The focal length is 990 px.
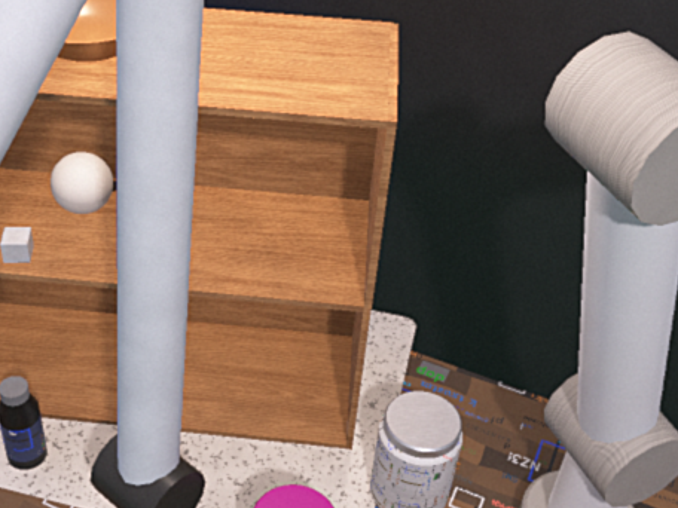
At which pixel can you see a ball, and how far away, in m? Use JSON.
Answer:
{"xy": [82, 183], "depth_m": 1.019}

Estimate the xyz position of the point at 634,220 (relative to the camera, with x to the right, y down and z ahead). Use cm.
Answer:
(20.6, -2.3, 71.2)

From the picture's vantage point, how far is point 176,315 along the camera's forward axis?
0.761 metres

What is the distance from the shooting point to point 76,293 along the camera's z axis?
123.8cm

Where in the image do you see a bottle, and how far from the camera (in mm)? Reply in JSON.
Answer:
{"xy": [21, 425], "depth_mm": 1026}

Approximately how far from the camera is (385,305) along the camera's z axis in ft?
5.380

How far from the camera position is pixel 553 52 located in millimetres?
1267

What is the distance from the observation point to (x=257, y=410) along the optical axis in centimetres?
115.6

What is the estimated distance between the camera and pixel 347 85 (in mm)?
887

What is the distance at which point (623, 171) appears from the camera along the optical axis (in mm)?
651

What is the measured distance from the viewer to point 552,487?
1075 millimetres

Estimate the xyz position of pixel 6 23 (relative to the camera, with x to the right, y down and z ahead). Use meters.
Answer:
(-0.158, -0.110, 0.463)
